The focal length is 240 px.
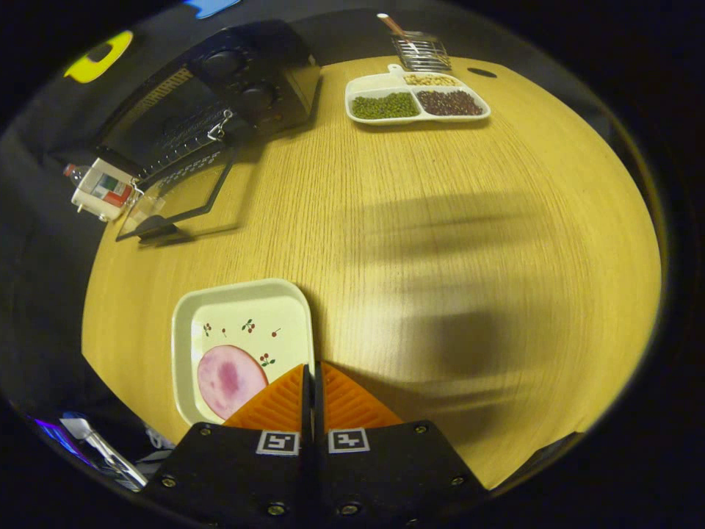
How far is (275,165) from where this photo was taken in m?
0.224

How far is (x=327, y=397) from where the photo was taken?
99 mm

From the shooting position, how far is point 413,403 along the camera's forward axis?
123 mm

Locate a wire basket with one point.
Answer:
[418,48]

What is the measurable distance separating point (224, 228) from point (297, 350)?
0.521 ft

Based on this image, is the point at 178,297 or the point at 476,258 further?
the point at 178,297

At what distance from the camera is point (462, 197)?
0.157 meters

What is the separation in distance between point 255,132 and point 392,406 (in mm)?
324

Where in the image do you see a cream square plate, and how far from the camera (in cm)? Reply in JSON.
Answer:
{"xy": [238, 323], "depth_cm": 16.9}

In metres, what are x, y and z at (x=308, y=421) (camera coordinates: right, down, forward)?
(-0.015, 0.076, 0.079)

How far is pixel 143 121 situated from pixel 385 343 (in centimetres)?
48.3

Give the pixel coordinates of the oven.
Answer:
(249,81)

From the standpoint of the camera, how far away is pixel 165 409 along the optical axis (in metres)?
0.161

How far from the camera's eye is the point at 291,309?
163mm

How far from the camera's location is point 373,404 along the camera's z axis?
0.307 feet

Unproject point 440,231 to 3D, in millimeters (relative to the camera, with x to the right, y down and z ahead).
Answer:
(62, -26, 154)

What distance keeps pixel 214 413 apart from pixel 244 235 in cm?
19.5

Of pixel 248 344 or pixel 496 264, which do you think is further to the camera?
pixel 248 344

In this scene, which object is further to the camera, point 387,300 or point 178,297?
point 178,297

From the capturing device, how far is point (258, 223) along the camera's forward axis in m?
0.202
